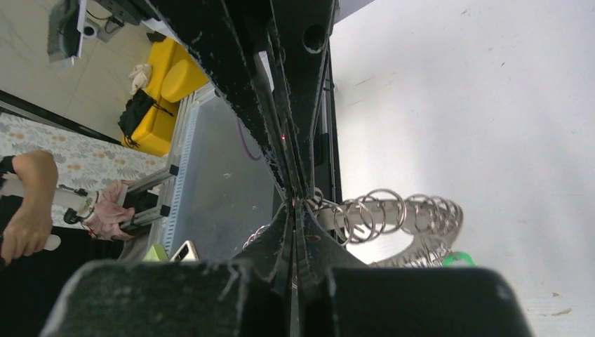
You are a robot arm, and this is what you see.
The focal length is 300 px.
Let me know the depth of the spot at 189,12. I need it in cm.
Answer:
About 8.6 cm
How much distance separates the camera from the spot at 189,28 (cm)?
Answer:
About 8.9 cm
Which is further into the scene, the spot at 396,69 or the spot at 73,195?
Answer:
The spot at 73,195
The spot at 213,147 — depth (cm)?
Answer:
About 81.5 cm
